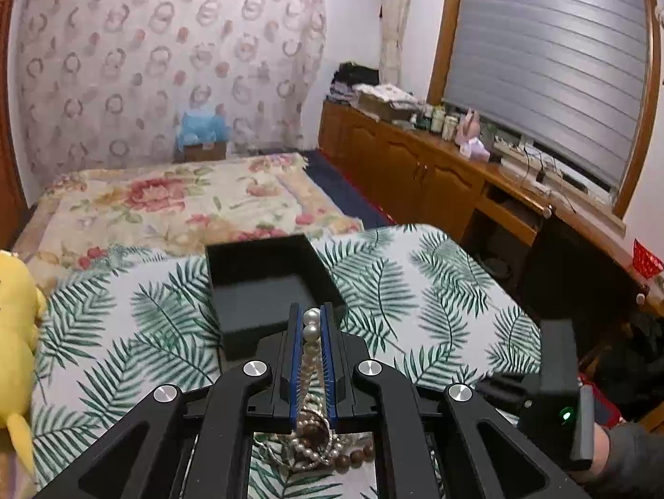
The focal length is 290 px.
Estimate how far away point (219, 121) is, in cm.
189.4
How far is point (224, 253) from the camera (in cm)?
33.9
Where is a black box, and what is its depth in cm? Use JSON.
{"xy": [258, 279], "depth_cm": 37.5}
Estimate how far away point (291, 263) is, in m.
0.38
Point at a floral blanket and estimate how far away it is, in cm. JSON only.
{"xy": [132, 323], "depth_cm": 28.0}
